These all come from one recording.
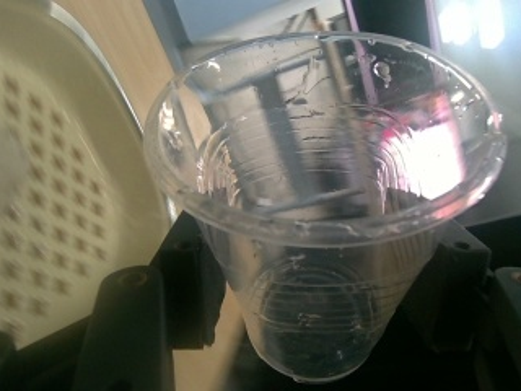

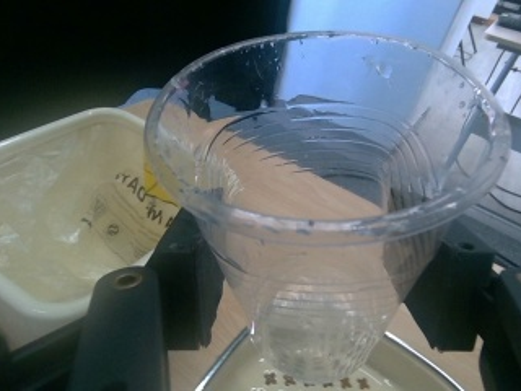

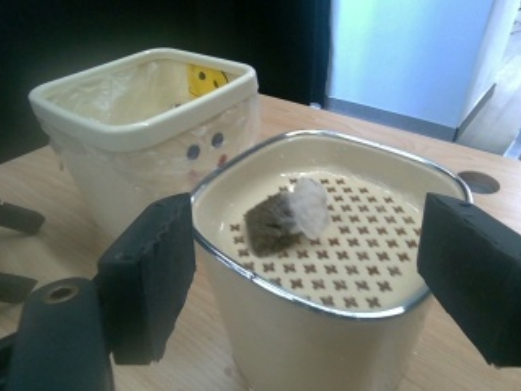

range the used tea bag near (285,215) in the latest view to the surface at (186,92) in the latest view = 24.8 cm
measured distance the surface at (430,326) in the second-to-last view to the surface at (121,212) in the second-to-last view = 30.5 cm
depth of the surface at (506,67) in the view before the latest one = 149.0 cm
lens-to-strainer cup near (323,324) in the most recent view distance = 14.5 cm
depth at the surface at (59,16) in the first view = 15.7 cm
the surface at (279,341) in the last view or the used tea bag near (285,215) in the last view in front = The surface at (279,341) in the last view
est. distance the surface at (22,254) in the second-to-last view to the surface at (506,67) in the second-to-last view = 185.2 cm
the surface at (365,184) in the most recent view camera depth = 25.0 cm
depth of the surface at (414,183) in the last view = 23.1 cm
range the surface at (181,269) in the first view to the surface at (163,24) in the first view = 196.6 cm
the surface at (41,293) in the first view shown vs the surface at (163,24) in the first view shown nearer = The surface at (41,293) in the first view shown
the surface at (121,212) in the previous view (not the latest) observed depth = 33.4 cm
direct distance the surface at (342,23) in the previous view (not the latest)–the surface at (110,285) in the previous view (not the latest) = 179.2 cm
